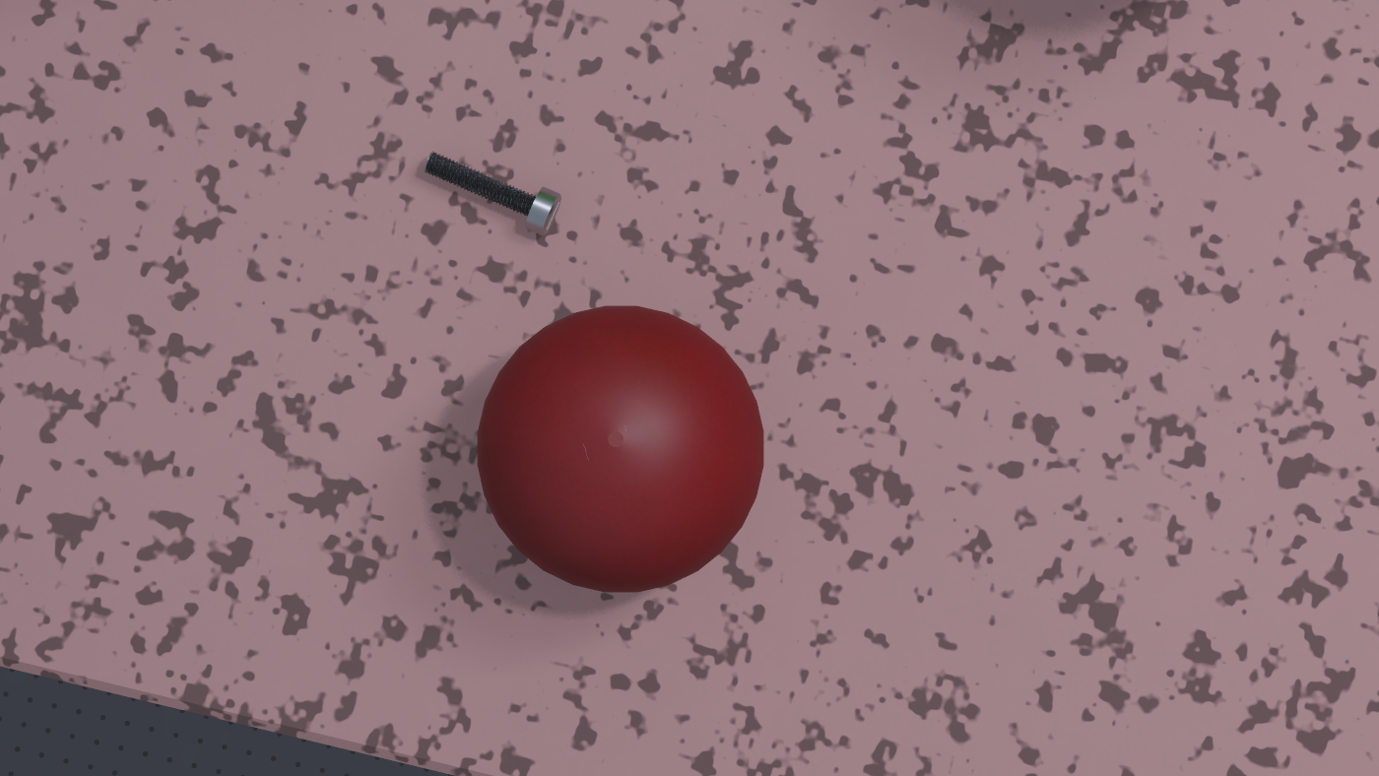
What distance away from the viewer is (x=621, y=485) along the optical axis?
0.504m

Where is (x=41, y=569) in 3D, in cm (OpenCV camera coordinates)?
(-13.4, 3.8, 56.0)

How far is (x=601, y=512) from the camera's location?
0.506 meters

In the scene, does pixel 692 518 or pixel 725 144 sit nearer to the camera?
pixel 692 518

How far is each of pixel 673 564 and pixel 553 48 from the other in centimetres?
12.0

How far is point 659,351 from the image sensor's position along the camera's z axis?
1.681 feet

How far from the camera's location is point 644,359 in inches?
20.09

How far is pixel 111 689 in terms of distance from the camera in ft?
1.832

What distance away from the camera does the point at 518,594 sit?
0.558 m

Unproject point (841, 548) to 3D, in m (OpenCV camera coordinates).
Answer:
(0.032, 0.033, 0.558)

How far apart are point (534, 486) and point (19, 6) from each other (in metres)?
0.162

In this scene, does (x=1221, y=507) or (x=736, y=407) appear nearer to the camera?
(x=736, y=407)

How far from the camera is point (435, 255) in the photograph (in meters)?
0.565

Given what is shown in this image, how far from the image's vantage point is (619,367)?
50.8cm

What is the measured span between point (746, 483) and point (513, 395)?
0.157ft

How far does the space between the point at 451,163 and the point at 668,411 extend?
0.087 meters
